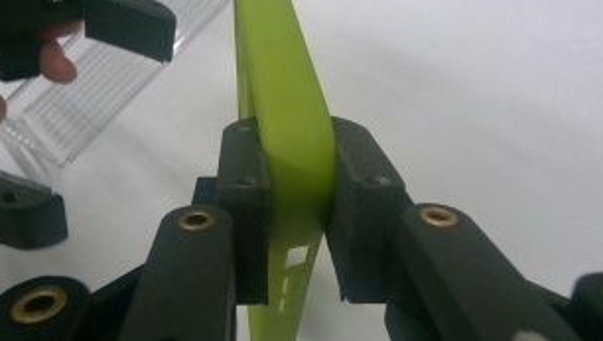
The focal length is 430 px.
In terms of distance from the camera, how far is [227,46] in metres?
0.340

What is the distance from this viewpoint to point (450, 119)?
0.262 m

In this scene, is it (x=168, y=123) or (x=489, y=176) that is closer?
(x=489, y=176)

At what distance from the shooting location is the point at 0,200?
10.5 cm

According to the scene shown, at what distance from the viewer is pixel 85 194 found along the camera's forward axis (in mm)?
306

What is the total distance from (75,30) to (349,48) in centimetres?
18.5

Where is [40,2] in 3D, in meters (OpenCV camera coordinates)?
(-0.105, -0.068, 0.161)

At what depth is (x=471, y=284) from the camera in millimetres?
54

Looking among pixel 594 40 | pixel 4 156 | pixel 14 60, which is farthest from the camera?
pixel 4 156

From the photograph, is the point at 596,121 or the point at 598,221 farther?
the point at 596,121

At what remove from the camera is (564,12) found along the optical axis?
0.277m

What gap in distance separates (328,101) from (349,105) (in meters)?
0.016

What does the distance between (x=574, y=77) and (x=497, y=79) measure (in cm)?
3.9

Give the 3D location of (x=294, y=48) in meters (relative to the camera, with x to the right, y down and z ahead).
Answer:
(-0.002, -0.026, 0.091)

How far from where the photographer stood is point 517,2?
0.289 metres

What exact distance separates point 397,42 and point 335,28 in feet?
0.158

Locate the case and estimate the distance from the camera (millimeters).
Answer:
(284,113), 78 millimeters

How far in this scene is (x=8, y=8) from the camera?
155 mm
